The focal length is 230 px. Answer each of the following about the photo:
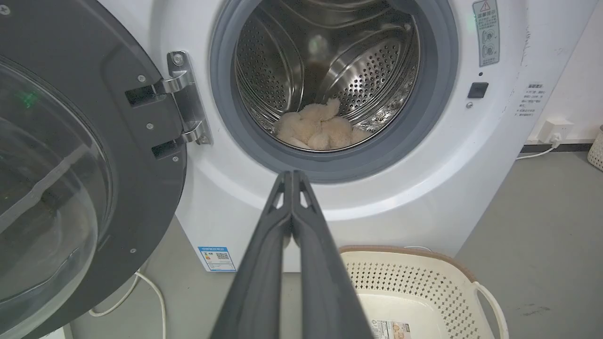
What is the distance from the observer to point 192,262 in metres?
0.674

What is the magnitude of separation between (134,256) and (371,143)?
0.448m

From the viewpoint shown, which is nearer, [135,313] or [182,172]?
[182,172]

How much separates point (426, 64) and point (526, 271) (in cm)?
65.1

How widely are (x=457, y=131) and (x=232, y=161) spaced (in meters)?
0.380

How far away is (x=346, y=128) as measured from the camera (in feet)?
1.895

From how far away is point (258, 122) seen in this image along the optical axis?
0.468 m

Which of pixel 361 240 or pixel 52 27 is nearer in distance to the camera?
pixel 52 27

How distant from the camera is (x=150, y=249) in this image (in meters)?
0.371

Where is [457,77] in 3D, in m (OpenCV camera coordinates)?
(0.224, -0.141, 0.318)

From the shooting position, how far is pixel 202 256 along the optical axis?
581mm

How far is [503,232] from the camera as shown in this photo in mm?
680

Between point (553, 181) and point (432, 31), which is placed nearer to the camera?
point (432, 31)

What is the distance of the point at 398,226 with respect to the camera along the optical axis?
1.545 feet

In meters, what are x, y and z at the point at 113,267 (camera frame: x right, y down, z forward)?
(-0.279, 0.136, 0.340)

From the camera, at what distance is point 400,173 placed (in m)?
0.416

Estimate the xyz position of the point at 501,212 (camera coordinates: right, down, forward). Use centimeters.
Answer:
(67.2, 11.4, 73.7)

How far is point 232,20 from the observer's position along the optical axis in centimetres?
28.9

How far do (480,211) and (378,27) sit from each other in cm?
52.2

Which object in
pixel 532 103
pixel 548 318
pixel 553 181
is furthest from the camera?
pixel 553 181

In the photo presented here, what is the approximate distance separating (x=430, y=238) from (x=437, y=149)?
0.214 metres

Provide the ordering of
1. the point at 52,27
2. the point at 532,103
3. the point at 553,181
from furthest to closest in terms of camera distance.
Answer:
the point at 553,181 > the point at 532,103 > the point at 52,27

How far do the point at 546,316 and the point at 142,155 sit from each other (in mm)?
896
